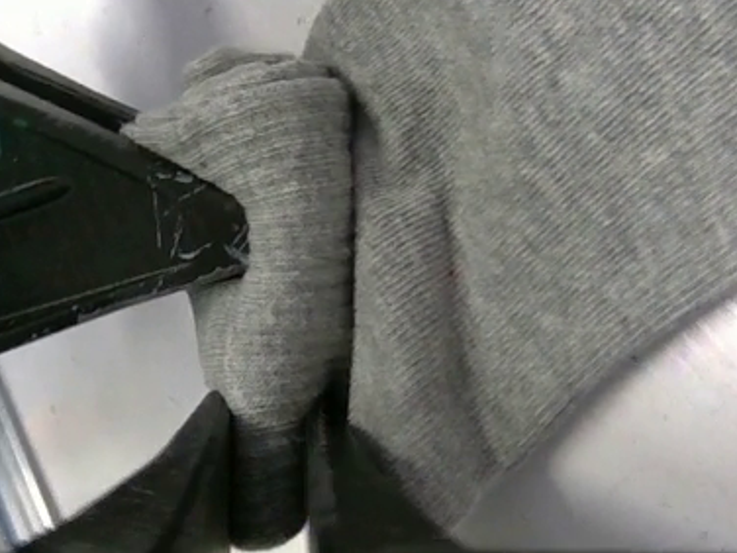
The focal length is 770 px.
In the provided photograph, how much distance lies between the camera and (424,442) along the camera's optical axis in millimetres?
123

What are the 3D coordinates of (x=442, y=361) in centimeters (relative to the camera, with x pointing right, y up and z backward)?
(1.1, -1.4, -12.4)

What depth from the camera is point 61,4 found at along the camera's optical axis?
23.2 cm

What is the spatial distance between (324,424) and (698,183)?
6.4 centimetres

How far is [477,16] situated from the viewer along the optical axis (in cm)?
11.8

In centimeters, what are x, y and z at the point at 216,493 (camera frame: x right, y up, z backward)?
(-2.2, -3.2, -11.0)

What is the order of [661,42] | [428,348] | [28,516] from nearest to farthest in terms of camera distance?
[661,42] → [428,348] → [28,516]

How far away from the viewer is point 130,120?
0.144 meters

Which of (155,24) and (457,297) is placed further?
(155,24)

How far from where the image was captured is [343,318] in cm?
13.3

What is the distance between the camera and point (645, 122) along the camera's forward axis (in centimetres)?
10.3

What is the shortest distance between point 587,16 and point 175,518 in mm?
82

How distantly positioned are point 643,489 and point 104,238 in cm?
9.7

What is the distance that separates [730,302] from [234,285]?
0.078m

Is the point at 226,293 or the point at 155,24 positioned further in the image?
the point at 155,24

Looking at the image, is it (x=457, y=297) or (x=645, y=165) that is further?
(x=457, y=297)

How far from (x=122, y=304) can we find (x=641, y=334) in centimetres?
8.8

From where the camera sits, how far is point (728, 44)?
9.4 centimetres

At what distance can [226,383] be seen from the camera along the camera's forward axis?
0.133 m

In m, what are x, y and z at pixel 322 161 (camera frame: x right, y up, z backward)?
(-0.008, 0.019, -0.129)

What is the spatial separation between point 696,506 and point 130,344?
0.582 feet

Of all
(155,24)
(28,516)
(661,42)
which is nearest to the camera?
(661,42)

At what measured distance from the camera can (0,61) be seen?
0.141 meters
